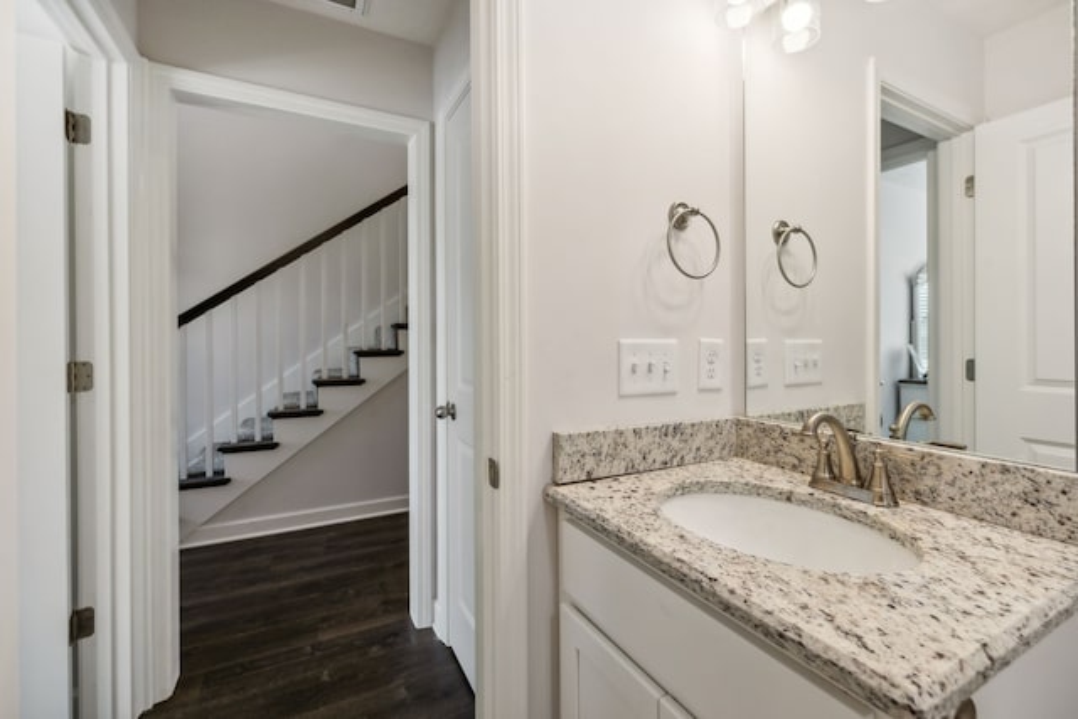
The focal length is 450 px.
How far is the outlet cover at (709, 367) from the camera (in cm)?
115.8
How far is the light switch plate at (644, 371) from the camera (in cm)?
106.1
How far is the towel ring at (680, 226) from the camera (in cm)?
109.2
